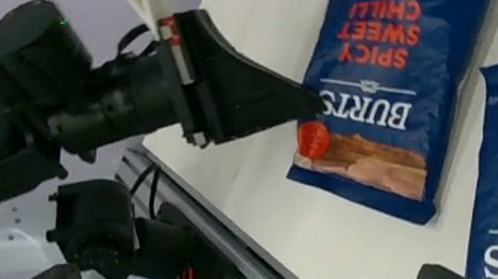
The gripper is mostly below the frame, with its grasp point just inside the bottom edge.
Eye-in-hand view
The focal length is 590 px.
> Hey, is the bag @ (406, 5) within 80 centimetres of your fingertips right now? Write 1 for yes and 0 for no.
1
